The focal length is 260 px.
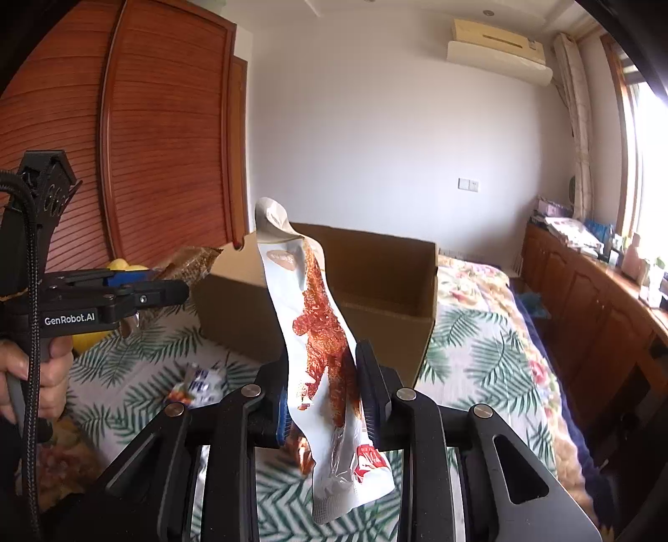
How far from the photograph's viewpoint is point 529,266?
59.24 inches

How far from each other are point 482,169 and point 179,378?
6.868ft

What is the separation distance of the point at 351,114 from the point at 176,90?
1291mm

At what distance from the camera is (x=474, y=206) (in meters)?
1.694

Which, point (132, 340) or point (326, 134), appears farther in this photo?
point (326, 134)

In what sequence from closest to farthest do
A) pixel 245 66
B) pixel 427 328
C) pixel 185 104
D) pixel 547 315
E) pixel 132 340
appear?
pixel 427 328 < pixel 132 340 < pixel 185 104 < pixel 547 315 < pixel 245 66

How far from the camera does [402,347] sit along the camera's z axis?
0.211 m

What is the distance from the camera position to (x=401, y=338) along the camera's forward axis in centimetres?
20.7

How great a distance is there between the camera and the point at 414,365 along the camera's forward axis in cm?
21.5

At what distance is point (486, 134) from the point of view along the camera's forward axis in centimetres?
143.4

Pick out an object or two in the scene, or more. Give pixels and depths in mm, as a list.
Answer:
- box [376, 321]: 209 mm
- palm-leaf sheet [493, 355]: 301 mm
- wooden wardrobe [146, 146]: 689 mm

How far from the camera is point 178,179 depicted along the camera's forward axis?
0.890 metres

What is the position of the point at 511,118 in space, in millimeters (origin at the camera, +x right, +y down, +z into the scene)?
(1401, -1211, 1303)

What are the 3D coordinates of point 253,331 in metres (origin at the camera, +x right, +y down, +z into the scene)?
(-0.085, 0.062, 0.284)

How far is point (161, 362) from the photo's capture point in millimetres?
282

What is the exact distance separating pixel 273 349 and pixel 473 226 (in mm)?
1966

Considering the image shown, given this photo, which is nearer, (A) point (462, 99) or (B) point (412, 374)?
(B) point (412, 374)

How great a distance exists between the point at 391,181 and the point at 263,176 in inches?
40.86
